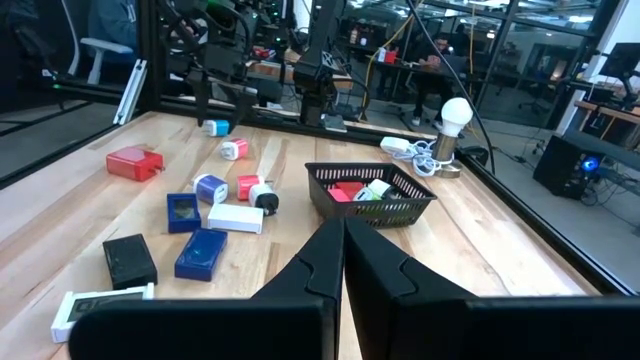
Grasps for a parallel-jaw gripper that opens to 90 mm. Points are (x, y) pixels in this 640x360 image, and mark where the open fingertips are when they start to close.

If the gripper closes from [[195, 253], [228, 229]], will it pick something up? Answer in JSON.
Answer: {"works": false, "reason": "finger_hits_object"}

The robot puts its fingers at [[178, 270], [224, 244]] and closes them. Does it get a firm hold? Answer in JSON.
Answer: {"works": false, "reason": "too_narrow"}

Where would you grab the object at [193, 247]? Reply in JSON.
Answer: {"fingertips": [[175, 252], [230, 261]]}

